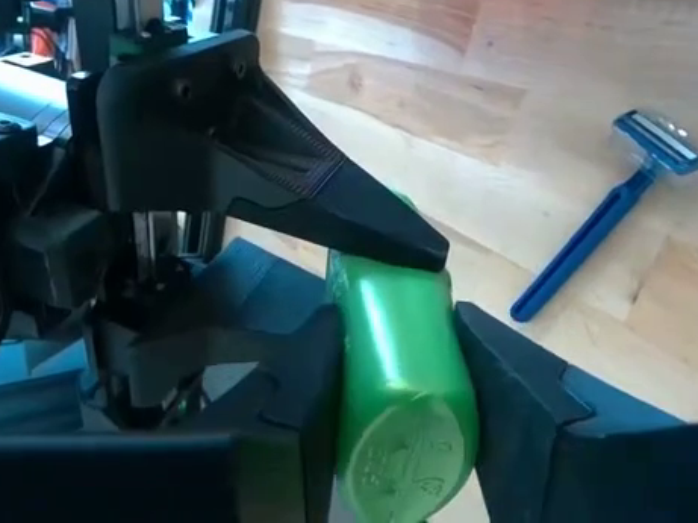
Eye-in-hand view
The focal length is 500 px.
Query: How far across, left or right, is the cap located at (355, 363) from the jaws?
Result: Left: 12 millimetres.
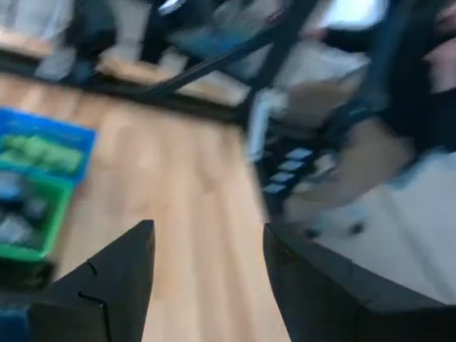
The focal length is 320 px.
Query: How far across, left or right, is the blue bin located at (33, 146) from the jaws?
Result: Left: 232 millimetres.
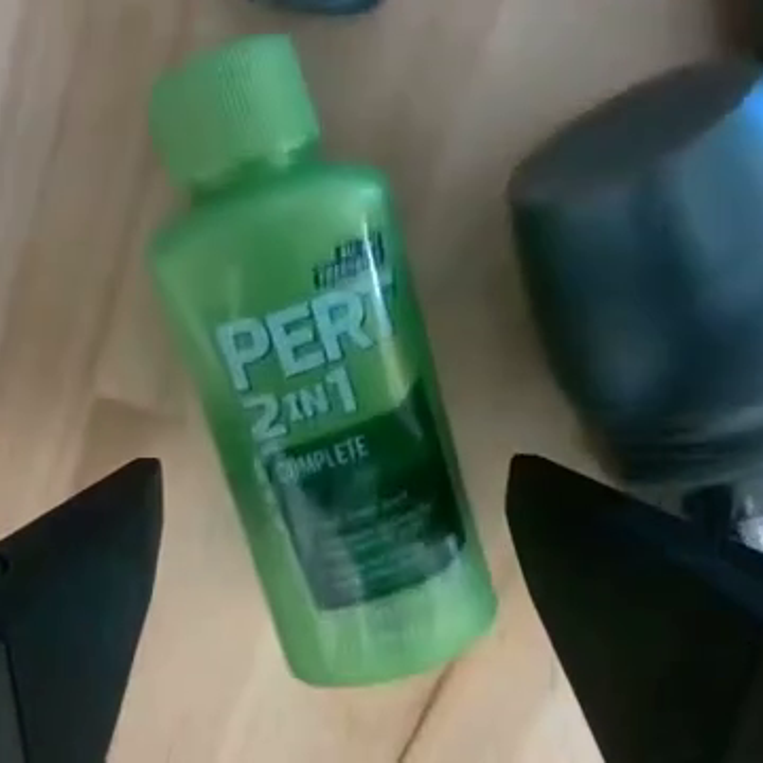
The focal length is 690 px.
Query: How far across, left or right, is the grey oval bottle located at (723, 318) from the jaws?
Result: Right: 43 millimetres.
